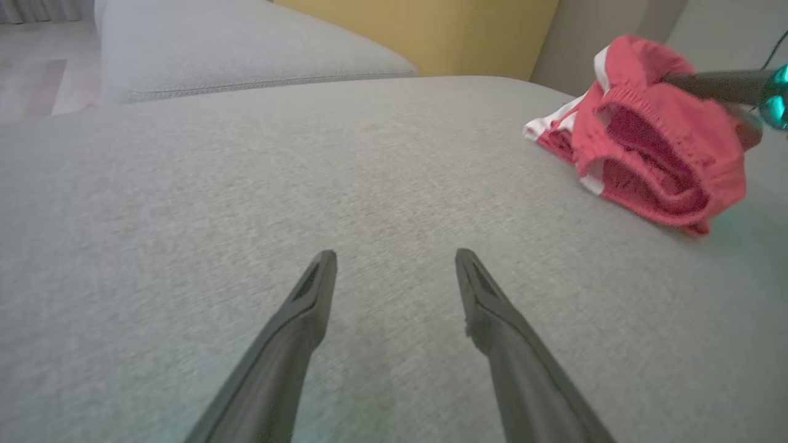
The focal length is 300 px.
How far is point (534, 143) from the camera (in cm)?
27.6
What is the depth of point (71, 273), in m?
0.112
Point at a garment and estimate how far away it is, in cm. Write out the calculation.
Position in the image: (647, 139)
Edge pixels: (592, 85), (721, 212)
Apparent size = sqrt((721 - 592)^2 + (212 - 85)^2) = 181 px
Actual size ≈ 12.4 cm
Depth = focal length * actual size / apparent size = 300 * 12.4 / 181 = 20.6 cm
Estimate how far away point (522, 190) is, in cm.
20.8
